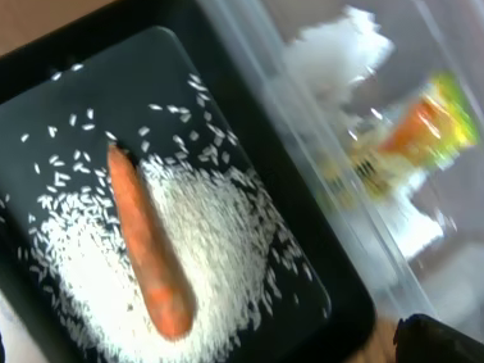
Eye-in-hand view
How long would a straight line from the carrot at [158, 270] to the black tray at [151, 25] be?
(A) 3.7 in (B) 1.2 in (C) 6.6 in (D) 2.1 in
C
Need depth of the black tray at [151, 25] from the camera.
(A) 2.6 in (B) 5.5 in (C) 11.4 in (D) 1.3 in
C
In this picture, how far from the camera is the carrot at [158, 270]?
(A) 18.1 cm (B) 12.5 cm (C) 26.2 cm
C
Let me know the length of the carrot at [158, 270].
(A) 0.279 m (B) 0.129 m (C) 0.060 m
B
